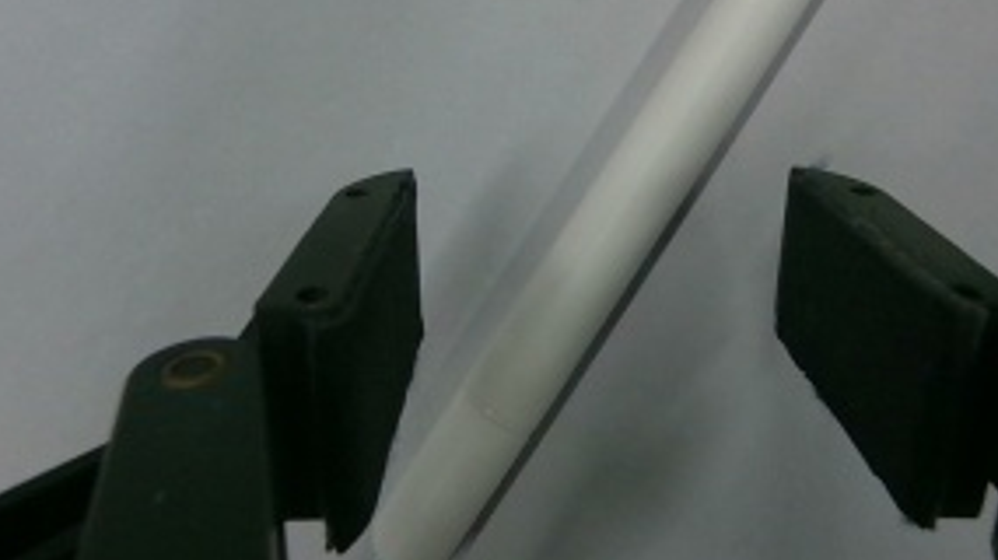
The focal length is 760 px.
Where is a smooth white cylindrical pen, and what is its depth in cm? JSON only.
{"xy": [569, 299], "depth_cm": 11.2}
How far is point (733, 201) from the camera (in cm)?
12.0
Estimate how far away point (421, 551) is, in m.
0.113
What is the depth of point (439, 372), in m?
0.122
